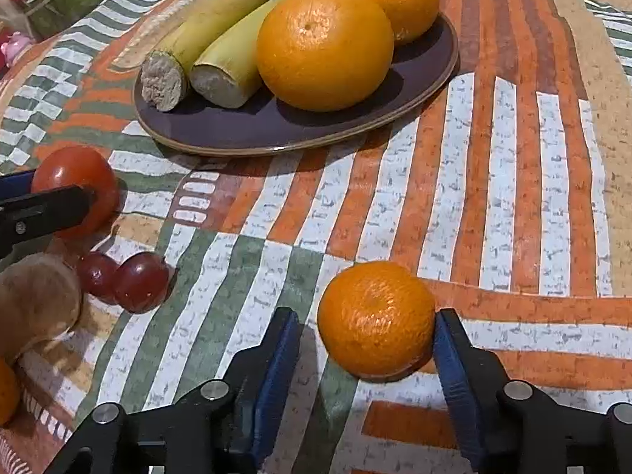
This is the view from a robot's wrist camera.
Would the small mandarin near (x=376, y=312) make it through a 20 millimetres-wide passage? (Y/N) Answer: N.
